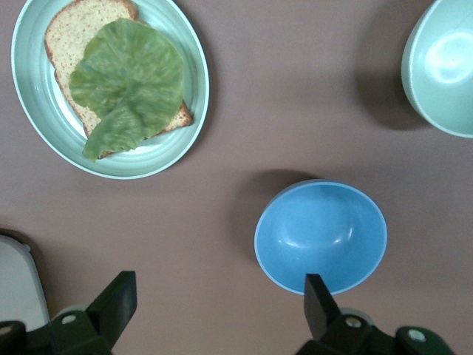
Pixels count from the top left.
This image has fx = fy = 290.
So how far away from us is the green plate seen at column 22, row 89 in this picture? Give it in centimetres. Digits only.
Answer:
29
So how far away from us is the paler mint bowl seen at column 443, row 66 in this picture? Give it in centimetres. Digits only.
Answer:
27
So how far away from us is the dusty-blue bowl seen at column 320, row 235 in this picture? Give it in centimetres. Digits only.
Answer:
34
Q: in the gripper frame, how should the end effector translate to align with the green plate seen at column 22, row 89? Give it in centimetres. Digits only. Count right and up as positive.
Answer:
-21, +14
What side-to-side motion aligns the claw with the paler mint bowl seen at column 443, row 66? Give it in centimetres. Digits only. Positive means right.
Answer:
+21
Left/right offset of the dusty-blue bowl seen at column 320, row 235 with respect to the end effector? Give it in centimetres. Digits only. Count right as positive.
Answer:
+11
